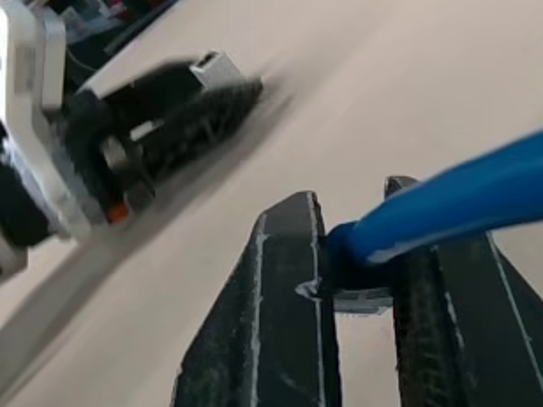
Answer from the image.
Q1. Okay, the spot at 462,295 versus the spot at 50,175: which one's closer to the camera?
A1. The spot at 462,295

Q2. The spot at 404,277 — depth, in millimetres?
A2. Approximately 78 mm

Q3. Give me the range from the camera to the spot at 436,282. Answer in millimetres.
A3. Approximately 72 mm

